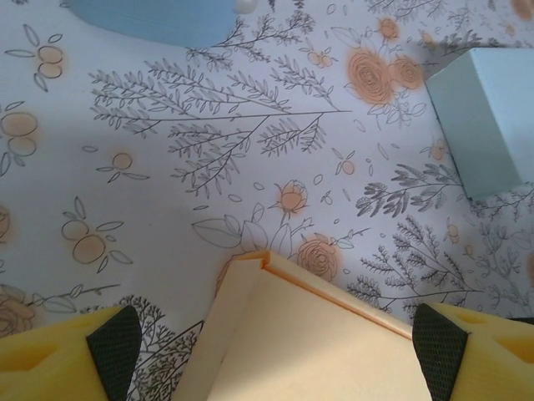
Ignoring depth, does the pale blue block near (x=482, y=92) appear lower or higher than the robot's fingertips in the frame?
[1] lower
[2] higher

2

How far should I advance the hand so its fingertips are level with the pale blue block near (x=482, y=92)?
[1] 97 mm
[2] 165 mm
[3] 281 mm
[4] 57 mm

2

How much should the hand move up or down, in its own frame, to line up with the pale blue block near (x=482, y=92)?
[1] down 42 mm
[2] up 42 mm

2

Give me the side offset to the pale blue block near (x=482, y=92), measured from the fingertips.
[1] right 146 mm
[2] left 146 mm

1

